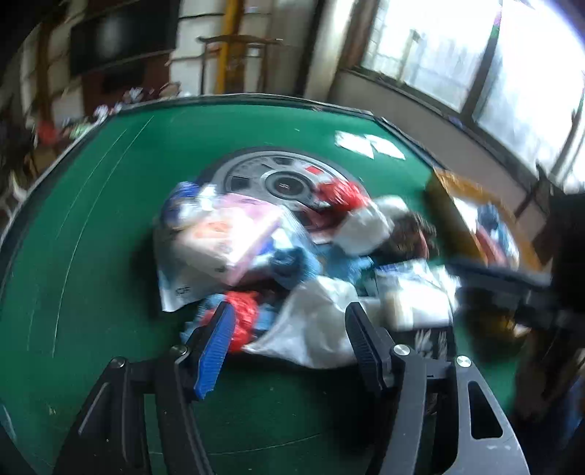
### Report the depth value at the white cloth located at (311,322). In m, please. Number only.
0.130

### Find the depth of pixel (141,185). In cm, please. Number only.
23.8

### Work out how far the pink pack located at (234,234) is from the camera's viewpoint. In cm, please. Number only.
15.1

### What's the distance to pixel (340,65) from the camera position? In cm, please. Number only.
157.0

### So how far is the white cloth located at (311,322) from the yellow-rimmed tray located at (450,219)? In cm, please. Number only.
29.0

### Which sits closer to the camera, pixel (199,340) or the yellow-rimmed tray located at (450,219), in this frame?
pixel (199,340)

